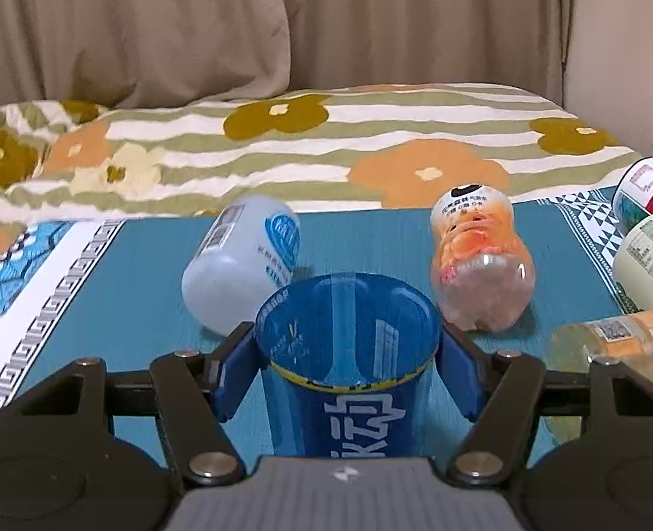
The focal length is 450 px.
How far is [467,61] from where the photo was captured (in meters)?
1.285

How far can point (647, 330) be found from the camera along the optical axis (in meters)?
0.159

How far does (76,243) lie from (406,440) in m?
0.350

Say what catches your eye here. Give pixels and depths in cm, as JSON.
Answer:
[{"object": "white bottle", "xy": [242, 265], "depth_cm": 23.4}]

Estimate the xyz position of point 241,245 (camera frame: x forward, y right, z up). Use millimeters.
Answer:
(240, -46, 11)

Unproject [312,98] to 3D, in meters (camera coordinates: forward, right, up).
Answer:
(1.078, -0.038, 0.416)

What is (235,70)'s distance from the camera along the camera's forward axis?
49.02 inches

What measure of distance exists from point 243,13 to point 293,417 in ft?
4.168

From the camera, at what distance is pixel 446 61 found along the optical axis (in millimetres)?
1289

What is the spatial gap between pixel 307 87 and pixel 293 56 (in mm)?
109

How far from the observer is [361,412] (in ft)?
0.377

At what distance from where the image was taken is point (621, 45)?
0.874 meters

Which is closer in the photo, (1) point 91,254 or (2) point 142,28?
(1) point 91,254

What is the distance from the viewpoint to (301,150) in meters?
0.893

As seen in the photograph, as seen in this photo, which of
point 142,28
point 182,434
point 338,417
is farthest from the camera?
point 142,28

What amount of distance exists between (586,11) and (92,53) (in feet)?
5.081

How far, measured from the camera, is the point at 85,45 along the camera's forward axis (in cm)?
121.1

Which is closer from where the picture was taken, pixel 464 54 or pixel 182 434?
pixel 182 434
